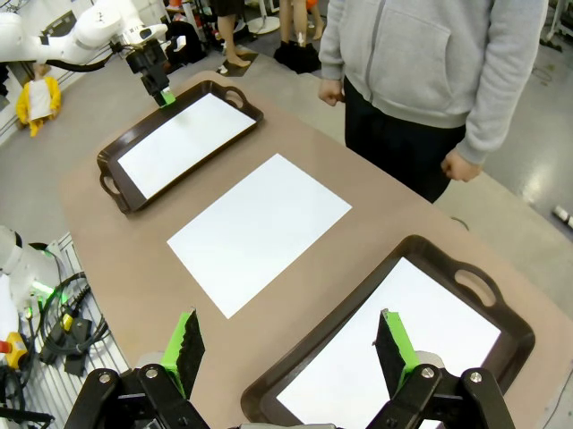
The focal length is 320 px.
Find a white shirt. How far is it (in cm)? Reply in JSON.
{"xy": [40, 98], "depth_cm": 271.4}
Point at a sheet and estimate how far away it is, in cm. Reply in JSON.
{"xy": [271, 216], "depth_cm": 59.6}
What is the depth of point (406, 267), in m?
0.50
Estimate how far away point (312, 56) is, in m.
2.30
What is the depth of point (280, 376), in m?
0.44
